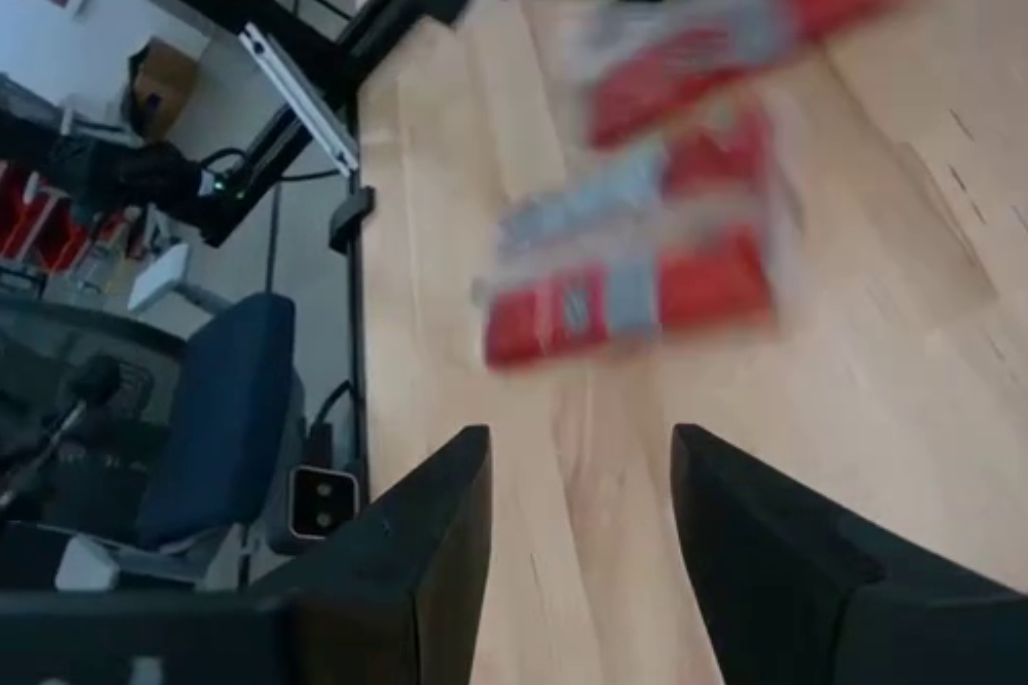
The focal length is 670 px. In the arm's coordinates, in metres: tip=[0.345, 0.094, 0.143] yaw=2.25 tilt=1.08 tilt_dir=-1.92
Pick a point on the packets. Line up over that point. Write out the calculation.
Packets: pixel (632, 297)
Going straight down, the gripper lands at: (896, 564)
Offset right in the picture ≈ -0.082 m
Offset up in the picture ≈ 0.128 m
Picture right, in the arm's axes = (cos(yaw), sin(yaw)) = (cos(2.25), sin(2.25)) = (-0.628, 0.778)
Picture up, in the arm's axes = (-sin(yaw), cos(yaw)) = (-0.778, -0.628)
Move = offset right * picture right + offset up * picture up = -0.082 * (-0.628, 0.778) + 0.128 * (-0.778, -0.628) = (-0.048, -0.144) m
Target = tip + move = (0.345, 0.094) + (-0.048, -0.144) = (0.297, -0.050) m
Distance to move = sqrt((-0.048)^2 + (-0.144)^2) = 0.152 m
Already lined up (within 0.02 m)? 0.152 >= 0.02, so no
